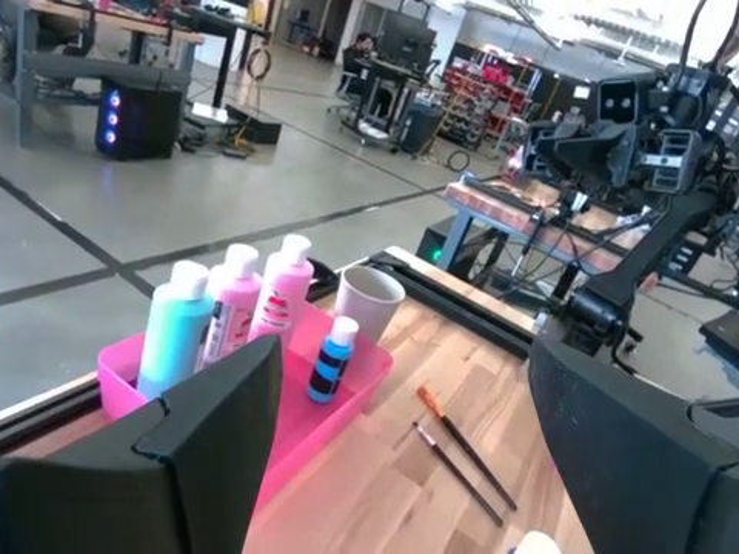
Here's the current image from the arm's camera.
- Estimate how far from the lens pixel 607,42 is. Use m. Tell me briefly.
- 4.77 m or so.
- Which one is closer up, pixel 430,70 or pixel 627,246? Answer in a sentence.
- The closer one is pixel 627,246.
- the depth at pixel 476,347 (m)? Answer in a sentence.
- It's 0.80 m away.
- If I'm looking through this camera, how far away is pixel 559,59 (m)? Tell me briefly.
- Looks like 4.99 m.
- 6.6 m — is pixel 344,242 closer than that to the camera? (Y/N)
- Y
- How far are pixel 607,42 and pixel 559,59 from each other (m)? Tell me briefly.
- Looks like 0.44 m.
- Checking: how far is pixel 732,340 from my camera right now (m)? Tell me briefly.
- Looks like 2.26 m.
